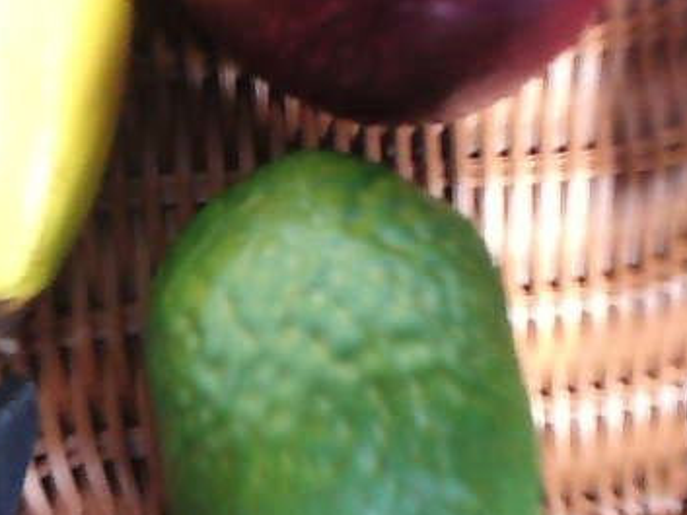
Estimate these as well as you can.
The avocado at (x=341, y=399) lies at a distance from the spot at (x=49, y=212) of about 0.05 m.
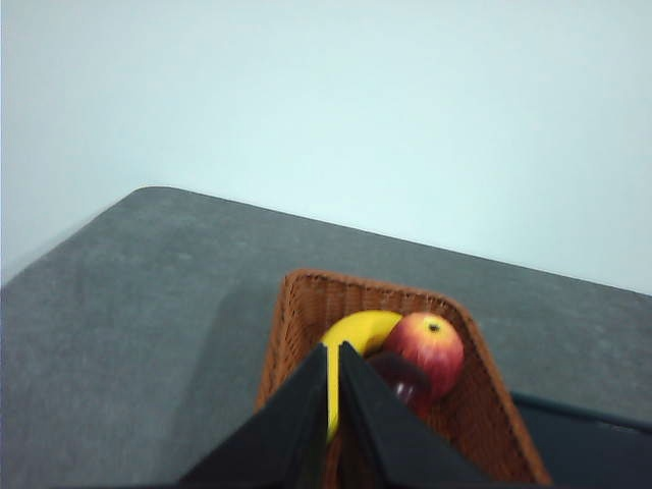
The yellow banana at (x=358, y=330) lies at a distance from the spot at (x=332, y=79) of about 0.42 m.
